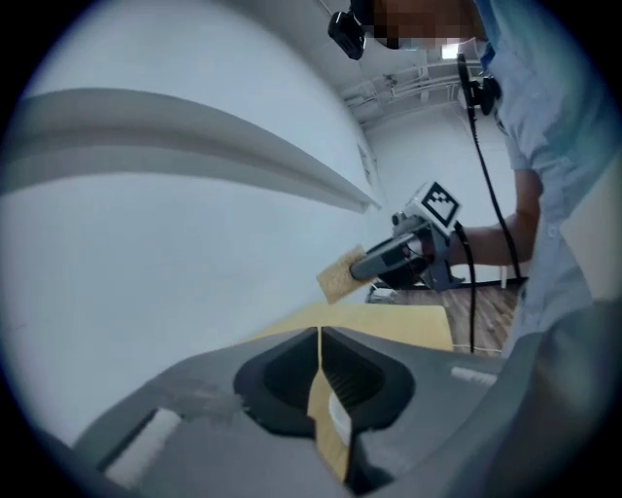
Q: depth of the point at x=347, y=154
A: I'd say 1149 millimeters.
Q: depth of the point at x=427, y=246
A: I'd say 161 millimeters.
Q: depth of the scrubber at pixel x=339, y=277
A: I'd say 205 millimeters.
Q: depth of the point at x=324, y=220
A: I'd say 1009 millimeters.
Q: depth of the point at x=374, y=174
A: I'd say 2086 millimeters.
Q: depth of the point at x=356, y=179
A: I'd say 1229 millimeters.
